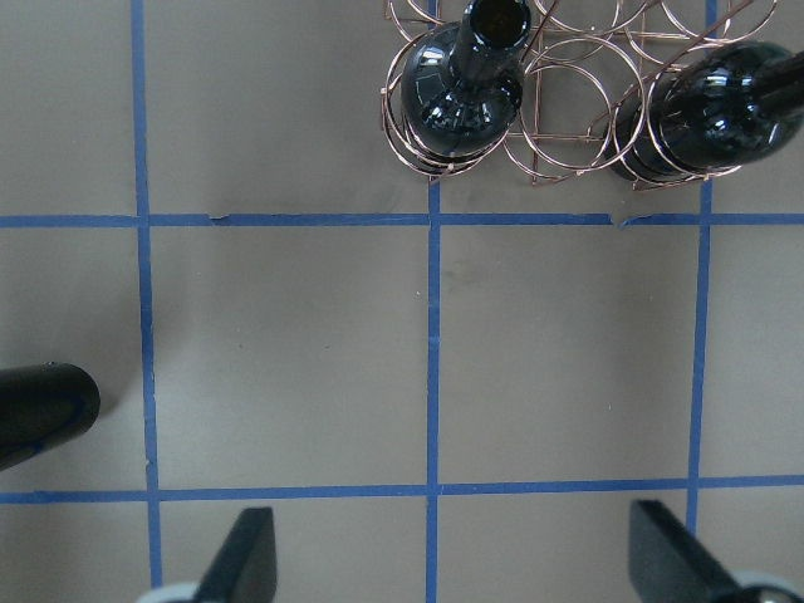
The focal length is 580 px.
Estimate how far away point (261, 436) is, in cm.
50.5
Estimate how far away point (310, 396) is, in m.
0.504
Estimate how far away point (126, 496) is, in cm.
50.4
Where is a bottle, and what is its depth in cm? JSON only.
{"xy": [461, 74], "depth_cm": 28.9}
